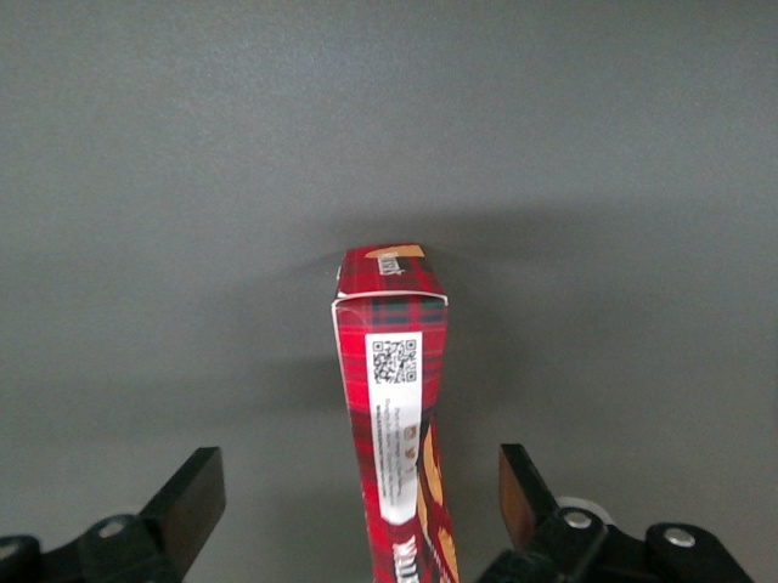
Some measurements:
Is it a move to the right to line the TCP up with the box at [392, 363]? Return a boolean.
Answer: True
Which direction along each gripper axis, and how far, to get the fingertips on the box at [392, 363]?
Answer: 0.5 inches right, then 1.1 inches up, then 0.3 inches forward
